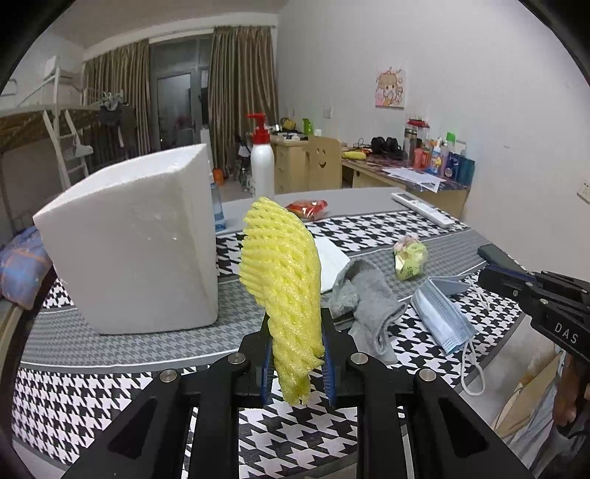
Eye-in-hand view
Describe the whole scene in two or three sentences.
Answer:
A black gripper holds a piece of yellow foam netting above a table covered with a black, white and grey patterned cloth. On the table are a large white foam box, a white bottle with a red pump, a grey cloth, a light blue face mask and some small wrapped items. Behind it is a room with a bunk bed, curtains, and a wooden desk cluttered with bottles and other items.
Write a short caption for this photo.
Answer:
A gripper holds yellow foam netting over a cluttered table in a room with a bunk bed.
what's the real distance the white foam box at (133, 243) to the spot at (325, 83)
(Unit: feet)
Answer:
8.2 ft
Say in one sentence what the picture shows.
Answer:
The picture shows a black gripper holding a yellow mesh foam sleeve over a patterned tablecloth, with a white foam box, a pump bottle, a grey cloth and a face mask on the table.
